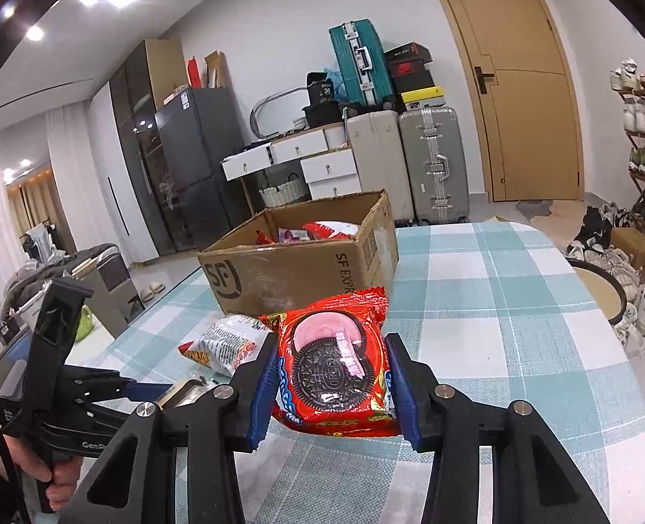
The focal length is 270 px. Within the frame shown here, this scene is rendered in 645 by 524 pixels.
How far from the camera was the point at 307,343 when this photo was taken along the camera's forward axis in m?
0.11

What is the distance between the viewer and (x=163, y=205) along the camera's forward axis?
275.6 centimetres

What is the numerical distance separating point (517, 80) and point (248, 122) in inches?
100.83

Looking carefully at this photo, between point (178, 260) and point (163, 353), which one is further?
point (178, 260)

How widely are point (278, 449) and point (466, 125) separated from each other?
244.8cm

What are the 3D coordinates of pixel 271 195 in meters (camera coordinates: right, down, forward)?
(-0.418, -0.537, 2.133)

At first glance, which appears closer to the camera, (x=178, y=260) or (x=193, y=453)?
(x=193, y=453)

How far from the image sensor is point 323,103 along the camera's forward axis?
5.672 feet

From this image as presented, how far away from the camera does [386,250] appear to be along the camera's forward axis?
0.33 m

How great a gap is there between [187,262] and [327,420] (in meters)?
2.96

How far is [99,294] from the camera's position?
119.2 centimetres

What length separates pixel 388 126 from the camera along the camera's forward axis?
1576mm

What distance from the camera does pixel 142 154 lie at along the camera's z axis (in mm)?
2523

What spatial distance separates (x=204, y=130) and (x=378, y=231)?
2.43 metres

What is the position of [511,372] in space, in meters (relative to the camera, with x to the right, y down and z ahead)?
(0.168, 0.096, 0.183)

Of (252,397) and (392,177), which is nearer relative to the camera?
(252,397)

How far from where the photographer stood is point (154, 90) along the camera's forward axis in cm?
207.1

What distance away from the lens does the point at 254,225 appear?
16.67 inches

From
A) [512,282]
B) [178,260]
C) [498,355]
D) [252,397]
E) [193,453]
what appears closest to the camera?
[193,453]

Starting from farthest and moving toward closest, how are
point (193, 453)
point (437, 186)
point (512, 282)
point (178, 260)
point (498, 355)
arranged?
point (178, 260), point (437, 186), point (512, 282), point (498, 355), point (193, 453)

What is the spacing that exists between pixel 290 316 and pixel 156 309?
54.6 centimetres

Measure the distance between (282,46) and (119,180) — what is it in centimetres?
265.0

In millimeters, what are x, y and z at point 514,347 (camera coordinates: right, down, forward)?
(187, 81, 205)
